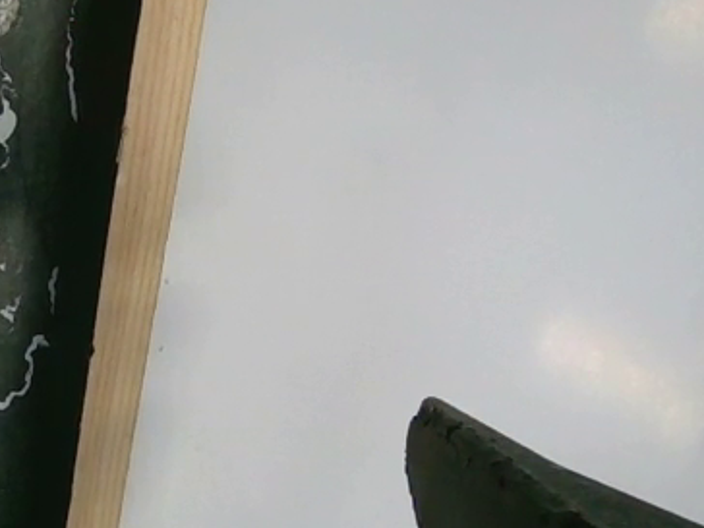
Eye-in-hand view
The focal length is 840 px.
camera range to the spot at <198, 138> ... 18.8 cm
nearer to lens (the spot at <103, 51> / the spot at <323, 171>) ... The spot at <103, 51>
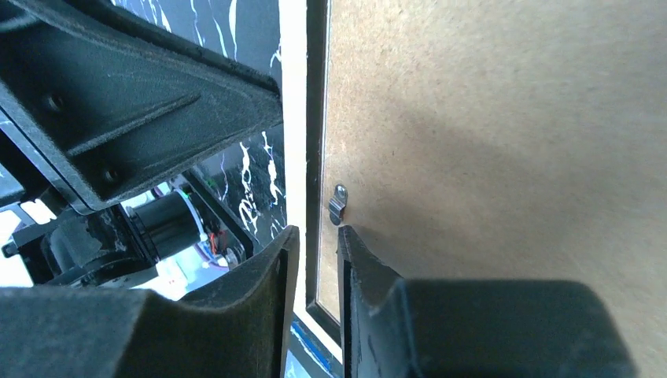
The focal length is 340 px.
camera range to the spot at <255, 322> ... 8.1 cm
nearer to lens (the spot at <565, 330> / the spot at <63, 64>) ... The spot at <565, 330>
